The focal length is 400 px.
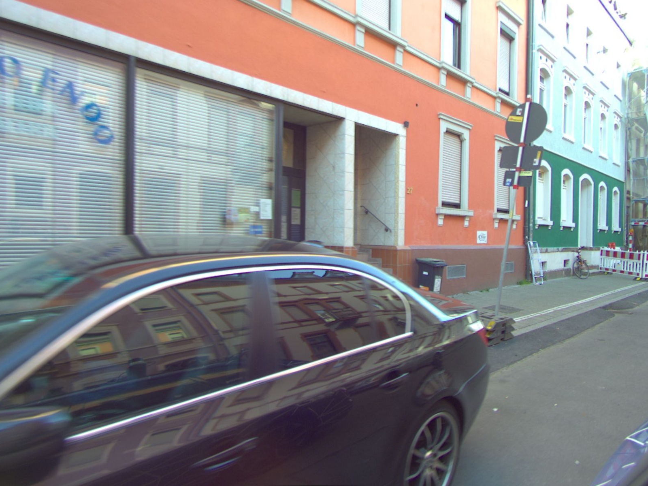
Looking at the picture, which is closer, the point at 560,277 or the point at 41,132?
the point at 41,132

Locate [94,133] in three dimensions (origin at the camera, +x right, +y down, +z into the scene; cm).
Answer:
(-269, -122, 463)

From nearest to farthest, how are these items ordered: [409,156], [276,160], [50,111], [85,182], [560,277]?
[50,111] < [85,182] < [276,160] < [409,156] < [560,277]

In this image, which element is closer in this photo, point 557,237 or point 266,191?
point 266,191

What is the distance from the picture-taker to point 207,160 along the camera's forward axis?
5632 millimetres

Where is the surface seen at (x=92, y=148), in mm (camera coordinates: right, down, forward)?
(-2730, -1067, 4668)

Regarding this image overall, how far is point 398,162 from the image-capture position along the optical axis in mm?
8341

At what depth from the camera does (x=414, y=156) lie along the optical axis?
8.67 metres

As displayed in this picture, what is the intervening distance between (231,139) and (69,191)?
7.35 ft

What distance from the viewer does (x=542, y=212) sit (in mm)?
13930

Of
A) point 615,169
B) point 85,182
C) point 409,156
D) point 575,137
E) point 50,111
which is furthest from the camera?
point 615,169

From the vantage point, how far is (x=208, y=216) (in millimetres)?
5703

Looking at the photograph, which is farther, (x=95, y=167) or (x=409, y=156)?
(x=409, y=156)

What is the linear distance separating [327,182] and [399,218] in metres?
1.84

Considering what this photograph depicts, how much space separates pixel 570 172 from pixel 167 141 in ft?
50.3

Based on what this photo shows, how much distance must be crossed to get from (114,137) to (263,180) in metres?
2.20

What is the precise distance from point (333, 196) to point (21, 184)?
185 inches

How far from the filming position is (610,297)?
1033cm

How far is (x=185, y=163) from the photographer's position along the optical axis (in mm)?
5415

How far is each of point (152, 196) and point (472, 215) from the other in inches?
316

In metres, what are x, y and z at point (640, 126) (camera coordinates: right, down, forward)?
(17.52, -6.19, 22.55)

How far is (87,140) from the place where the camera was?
461cm

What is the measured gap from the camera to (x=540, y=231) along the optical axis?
13.4 m
